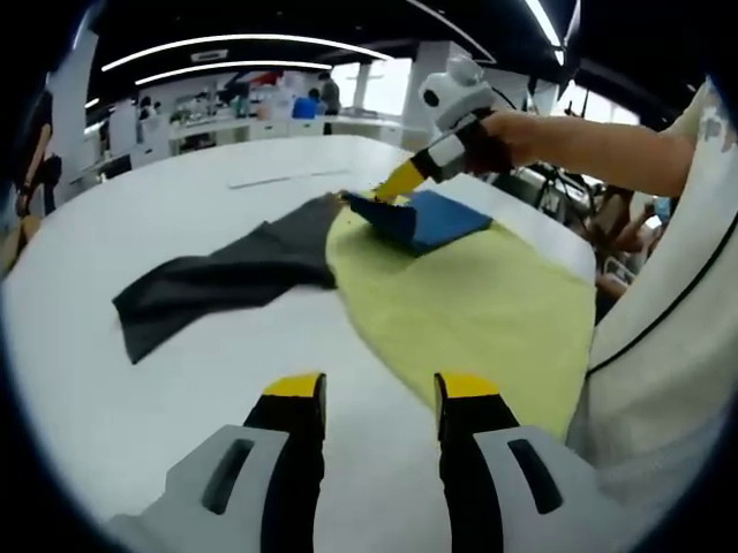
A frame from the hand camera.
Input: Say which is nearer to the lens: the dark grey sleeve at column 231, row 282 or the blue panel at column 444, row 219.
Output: dark grey sleeve
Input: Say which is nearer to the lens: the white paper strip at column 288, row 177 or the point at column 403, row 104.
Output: white paper strip at column 288, row 177
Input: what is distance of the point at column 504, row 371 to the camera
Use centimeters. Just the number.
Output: 17.2
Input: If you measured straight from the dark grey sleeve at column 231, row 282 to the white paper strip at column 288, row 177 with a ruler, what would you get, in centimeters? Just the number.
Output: 33.4
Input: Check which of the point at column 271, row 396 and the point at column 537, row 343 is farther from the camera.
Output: point at column 537, row 343
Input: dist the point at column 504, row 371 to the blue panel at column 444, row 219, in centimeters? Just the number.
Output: 26.5
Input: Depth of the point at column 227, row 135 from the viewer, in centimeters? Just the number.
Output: 331.4
